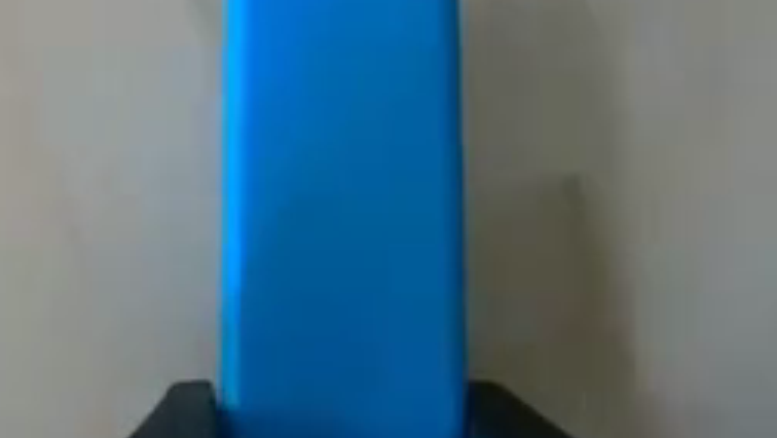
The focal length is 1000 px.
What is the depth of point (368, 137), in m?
0.10
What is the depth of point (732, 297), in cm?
11.3
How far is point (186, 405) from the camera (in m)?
0.10
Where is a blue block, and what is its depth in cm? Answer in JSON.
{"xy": [346, 245], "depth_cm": 9.4}
